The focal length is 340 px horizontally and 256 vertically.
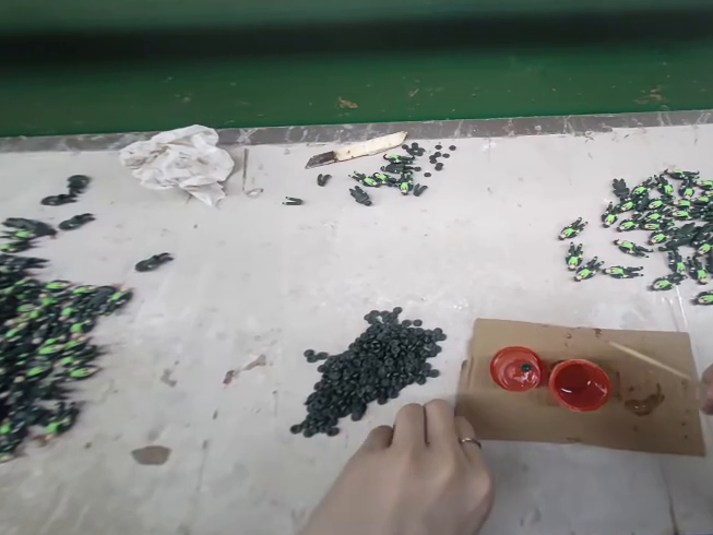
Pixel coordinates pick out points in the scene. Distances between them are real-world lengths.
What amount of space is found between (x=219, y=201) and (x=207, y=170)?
0.137 ft

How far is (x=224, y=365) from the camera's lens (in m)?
0.327

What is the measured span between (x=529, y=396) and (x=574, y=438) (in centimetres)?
4.3

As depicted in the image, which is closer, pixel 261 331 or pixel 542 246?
pixel 542 246

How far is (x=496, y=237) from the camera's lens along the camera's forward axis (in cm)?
27.5

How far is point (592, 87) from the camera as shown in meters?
0.287

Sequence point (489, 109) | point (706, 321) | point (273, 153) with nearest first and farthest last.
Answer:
point (706, 321) → point (489, 109) → point (273, 153)

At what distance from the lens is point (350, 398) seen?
11.07 inches

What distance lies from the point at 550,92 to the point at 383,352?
1.264ft

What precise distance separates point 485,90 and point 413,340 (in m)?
0.349

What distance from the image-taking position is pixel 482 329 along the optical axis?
26.0 cm

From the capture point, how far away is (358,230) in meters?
0.323

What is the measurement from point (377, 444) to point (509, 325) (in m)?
0.127

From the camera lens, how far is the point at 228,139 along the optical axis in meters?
0.401

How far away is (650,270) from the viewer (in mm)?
219

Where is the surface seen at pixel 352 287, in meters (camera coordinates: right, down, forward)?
(-0.001, 0.021, 0.312)

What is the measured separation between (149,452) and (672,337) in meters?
0.389

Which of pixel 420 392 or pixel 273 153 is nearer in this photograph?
pixel 420 392

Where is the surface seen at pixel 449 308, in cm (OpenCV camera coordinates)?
(7.4, 4.5, 27.6)

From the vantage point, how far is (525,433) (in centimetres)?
23.4

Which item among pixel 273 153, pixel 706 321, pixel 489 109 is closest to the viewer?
pixel 706 321

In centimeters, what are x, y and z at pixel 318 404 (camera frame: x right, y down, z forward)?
(-2.0, 12.6, 29.0)
